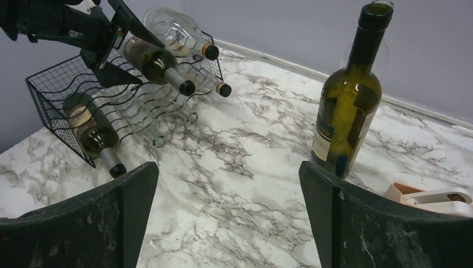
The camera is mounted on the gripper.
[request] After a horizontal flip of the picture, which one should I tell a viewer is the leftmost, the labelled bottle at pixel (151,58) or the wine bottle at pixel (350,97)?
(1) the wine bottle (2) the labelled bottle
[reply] 1
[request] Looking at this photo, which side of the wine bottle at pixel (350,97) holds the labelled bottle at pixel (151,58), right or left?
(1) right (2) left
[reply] 2
